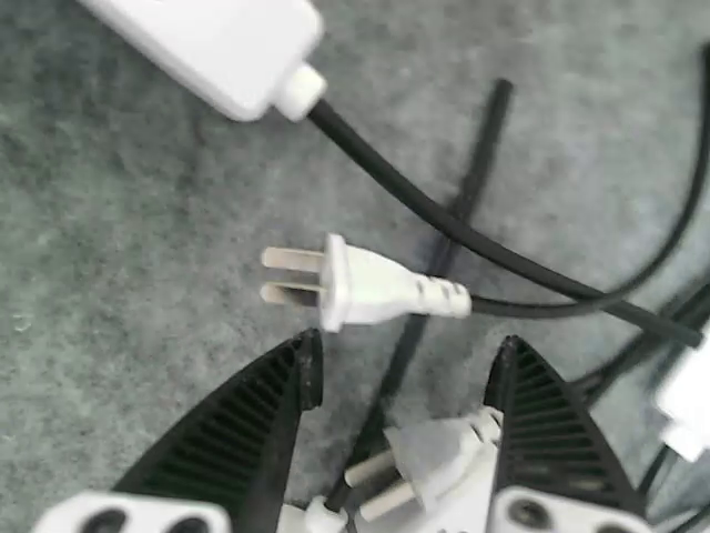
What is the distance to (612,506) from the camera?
0.076 metres

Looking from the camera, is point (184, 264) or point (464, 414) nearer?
point (184, 264)

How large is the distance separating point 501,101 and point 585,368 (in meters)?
0.087

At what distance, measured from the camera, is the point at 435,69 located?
12.7 centimetres

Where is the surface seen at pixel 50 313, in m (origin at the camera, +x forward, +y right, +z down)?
(0.121, -0.076, 0.011)

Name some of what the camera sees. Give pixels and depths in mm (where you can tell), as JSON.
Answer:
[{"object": "white outlet socket", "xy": [223, 46], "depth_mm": 96}, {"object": "white two-prong plug", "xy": [366, 287]}]

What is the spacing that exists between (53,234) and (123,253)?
0.015 meters

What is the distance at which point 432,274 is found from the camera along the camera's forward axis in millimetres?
139

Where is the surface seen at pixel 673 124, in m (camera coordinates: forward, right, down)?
(0.146, 0.090, -0.042)

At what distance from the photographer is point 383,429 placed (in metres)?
0.147

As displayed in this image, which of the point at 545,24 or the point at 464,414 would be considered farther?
the point at 464,414

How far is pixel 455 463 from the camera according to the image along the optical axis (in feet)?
0.444

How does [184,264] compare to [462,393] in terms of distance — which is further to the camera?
[462,393]

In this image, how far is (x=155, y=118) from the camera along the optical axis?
115 mm

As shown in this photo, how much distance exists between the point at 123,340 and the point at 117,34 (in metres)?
0.071

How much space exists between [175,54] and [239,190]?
0.036m

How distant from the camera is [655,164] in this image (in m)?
0.148

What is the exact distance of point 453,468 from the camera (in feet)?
0.445
